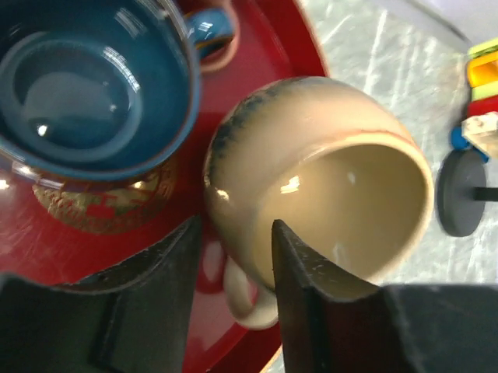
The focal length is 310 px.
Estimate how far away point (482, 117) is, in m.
0.33
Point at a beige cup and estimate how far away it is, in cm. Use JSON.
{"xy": [308, 155], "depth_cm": 10.3}
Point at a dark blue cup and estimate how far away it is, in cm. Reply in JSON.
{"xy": [101, 75], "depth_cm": 14.6}
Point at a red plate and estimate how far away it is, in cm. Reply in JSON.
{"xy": [59, 237], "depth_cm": 14.5}
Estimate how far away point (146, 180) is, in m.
0.17
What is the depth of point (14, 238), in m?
0.14
